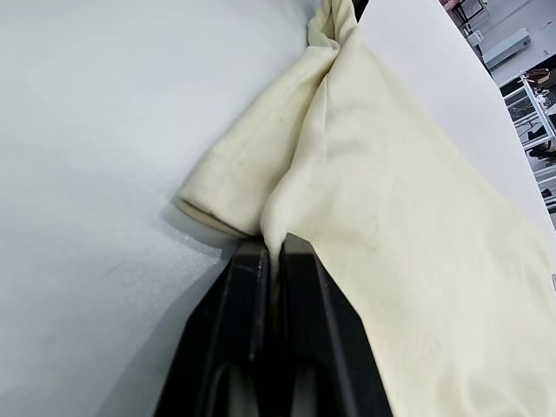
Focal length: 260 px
From the camera's viewpoint, the closer of point (228,153) and point (547,287) is point (228,153).
From the viewpoint of this photo, the cloth @ (261,186) is 3.7 inches away.
The camera is separated from point (466,168) by 9.0 inches.
The camera is separated from point (413,307) by 4.6 inches.
distance from point (547,287) to the cloth @ (261,186) is roughly 11.3 inches
Checking point (299,40) against point (23,194), the farther from the camera turns out to be point (299,40).
The estimated depth of point (49,156) from the camera is 2.7 inches.
